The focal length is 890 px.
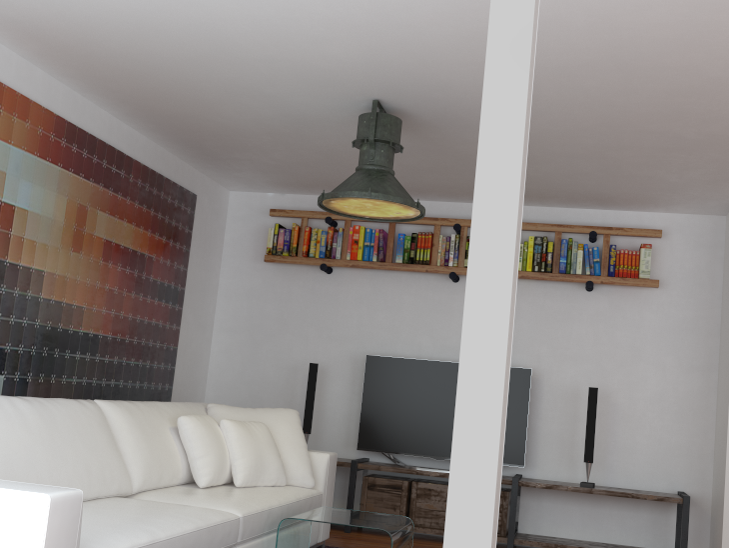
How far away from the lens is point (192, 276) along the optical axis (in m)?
6.71

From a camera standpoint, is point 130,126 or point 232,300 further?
point 232,300

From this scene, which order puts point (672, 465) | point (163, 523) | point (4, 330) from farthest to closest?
point (672, 465) → point (4, 330) → point (163, 523)

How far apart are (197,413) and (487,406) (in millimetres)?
3807

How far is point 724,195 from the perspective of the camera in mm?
5770

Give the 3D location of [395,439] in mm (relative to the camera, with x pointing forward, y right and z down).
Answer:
(6443, 231, 1207)

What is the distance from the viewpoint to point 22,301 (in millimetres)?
4757

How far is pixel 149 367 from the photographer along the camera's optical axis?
241 inches

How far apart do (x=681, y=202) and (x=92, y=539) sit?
15.1ft

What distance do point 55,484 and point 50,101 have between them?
2259 millimetres

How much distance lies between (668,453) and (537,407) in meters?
0.98

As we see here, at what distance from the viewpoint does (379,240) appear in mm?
6705

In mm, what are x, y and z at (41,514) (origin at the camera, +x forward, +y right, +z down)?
(2593, -924, 690)

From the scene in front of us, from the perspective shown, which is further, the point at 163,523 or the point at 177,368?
the point at 177,368

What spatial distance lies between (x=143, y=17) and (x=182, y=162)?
99.2 inches

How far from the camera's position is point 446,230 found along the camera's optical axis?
22.3 ft

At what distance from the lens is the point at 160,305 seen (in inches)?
245

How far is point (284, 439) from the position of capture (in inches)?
207

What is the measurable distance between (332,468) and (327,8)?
9.47ft

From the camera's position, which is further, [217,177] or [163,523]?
[217,177]

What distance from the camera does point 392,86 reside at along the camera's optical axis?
4.46 m

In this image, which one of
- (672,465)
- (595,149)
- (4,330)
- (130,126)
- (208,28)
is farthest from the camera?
(672,465)

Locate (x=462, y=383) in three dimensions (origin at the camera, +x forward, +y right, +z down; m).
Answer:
(1.62, 0.18, 0.20)
